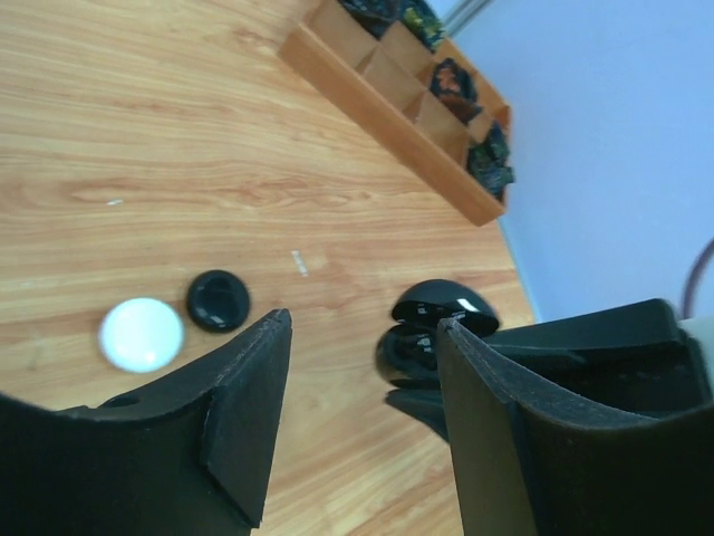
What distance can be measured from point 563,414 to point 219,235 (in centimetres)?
33.1

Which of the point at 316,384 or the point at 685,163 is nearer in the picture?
the point at 316,384

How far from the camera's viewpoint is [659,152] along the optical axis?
0.586 meters

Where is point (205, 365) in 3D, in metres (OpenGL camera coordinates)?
(-0.035, -0.021, -0.097)

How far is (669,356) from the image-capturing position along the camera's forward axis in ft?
0.604

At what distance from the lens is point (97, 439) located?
1.82 inches

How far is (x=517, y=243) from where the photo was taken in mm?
749

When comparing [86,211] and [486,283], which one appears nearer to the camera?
[86,211]

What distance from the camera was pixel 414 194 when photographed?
1.817ft

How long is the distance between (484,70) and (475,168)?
0.295 meters

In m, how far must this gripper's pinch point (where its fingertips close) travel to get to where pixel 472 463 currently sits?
0.061

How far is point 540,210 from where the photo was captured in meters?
0.714

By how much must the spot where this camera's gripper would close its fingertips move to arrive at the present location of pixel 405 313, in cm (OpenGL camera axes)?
(1.7, 0.2, -2.6)

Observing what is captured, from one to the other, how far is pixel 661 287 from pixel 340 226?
46.5cm

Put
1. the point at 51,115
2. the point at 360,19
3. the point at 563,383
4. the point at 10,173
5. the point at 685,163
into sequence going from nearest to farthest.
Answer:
1. the point at 563,383
2. the point at 10,173
3. the point at 51,115
4. the point at 360,19
5. the point at 685,163

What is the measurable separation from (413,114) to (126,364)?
0.438 m

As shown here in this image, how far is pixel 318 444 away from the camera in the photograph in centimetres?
34.9

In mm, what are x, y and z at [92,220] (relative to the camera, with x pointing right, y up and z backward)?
(-189, 36, -300)

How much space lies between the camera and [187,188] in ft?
1.166

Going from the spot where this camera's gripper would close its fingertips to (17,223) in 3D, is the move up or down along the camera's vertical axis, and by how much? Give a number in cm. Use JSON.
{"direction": "up", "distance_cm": 4.9}

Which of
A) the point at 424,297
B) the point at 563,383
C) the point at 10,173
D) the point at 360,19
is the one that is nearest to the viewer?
the point at 424,297

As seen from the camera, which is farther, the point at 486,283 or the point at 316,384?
the point at 486,283

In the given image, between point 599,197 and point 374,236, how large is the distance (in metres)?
0.387

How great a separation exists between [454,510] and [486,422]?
0.383 meters

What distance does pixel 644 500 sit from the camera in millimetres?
45

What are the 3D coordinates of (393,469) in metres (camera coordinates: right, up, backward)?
(0.026, -0.175, -0.386)

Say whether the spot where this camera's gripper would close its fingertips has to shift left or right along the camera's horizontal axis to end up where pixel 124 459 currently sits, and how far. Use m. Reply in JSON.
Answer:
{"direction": "left", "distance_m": 0.028}
